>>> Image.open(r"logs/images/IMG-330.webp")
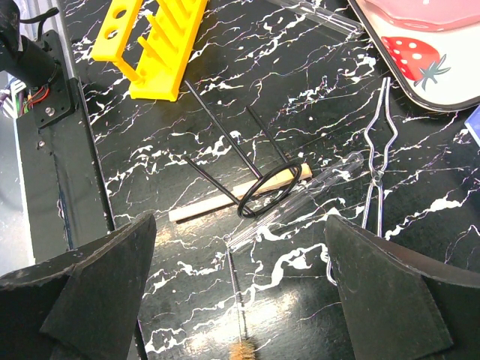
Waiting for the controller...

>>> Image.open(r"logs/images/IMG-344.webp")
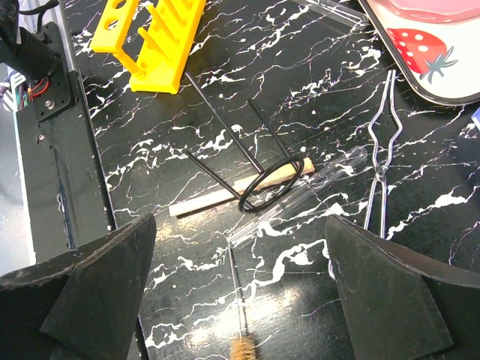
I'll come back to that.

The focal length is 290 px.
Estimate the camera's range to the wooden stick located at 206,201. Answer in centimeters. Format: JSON {"answer_cm": 34.7}
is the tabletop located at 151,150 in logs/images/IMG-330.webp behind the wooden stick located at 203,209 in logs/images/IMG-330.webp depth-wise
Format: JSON {"answer": true}
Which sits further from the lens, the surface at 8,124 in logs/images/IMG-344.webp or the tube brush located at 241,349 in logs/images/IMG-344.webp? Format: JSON {"answer": "surface at 8,124 in logs/images/IMG-344.webp"}
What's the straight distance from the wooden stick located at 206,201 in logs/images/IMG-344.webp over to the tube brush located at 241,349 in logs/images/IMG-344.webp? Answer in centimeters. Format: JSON {"answer_cm": 16.0}
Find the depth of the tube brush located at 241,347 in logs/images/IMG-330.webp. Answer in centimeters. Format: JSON {"answer_cm": 29.2}
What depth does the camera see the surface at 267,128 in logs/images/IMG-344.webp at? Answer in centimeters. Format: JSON {"answer_cm": 36.2}
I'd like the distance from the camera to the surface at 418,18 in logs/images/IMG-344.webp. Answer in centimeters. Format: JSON {"answer_cm": 34.1}
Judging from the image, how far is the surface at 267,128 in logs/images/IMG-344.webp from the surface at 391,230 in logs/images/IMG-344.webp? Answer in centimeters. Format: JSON {"answer_cm": 17.9}
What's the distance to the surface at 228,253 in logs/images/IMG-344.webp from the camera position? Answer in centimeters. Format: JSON {"answer_cm": 33.2}
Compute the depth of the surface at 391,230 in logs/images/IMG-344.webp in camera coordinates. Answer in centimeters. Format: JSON {"answer_cm": 29.5}
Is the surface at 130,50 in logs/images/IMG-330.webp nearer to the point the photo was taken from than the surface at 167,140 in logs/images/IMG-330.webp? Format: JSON {"answer": false}
